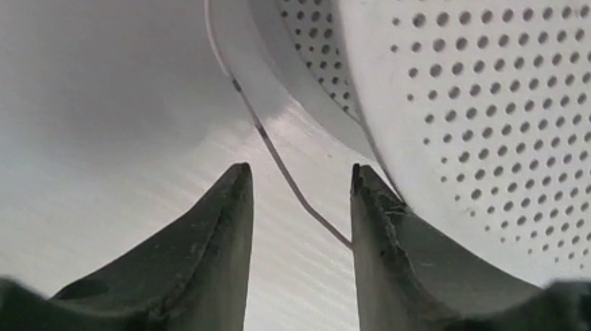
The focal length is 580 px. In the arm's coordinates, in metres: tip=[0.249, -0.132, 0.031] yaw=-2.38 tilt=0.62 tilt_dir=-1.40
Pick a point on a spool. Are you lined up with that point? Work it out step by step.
Spool: pixel (514, 51)
Spot straight below the gripper: (269, 137)
Gap right in the image ≈ 0.029 m
Gap up in the image ≈ 0.040 m
Image right, in the arm's axes = (cos(yaw), sin(yaw)) = (cos(-2.38), sin(-2.38)) = (-0.724, -0.690)
Image up, in the arm's axes = (-sin(yaw), cos(yaw)) = (0.690, -0.724)
Move = gap right × image right + gap up × image up = 0.029 × (-0.724, -0.690) + 0.040 × (0.690, -0.724) = (0.007, -0.049) m
New position = tip + move = (0.249, -0.132) + (0.007, -0.049) = (0.256, -0.181) m
Distance to move = √(0.007² + (-0.049)²) = 0.049 m
Lined up (within 0.02 m)? 0.049 ≥ 0.02, so no
